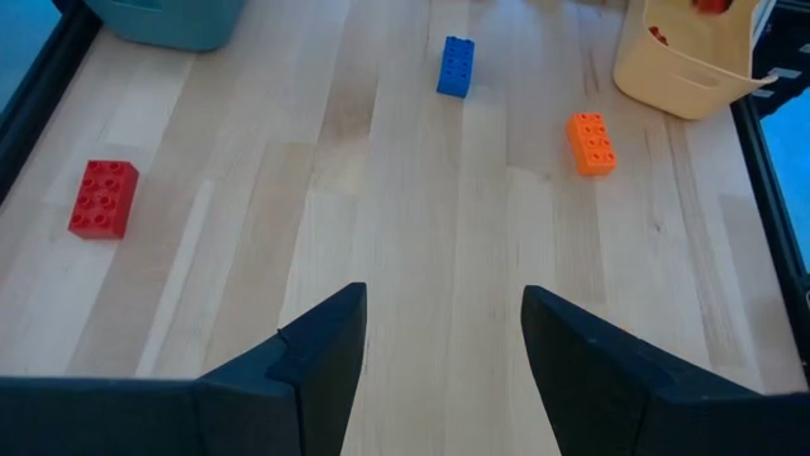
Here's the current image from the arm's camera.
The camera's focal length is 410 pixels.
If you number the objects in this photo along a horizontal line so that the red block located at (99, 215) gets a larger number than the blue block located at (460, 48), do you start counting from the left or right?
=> Right.
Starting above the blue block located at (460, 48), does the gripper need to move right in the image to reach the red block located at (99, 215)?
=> No.
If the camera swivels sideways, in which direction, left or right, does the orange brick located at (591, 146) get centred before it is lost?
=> Right.
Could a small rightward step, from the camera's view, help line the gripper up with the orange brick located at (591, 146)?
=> Yes.
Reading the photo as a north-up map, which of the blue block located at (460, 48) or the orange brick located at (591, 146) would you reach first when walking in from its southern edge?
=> The orange brick.
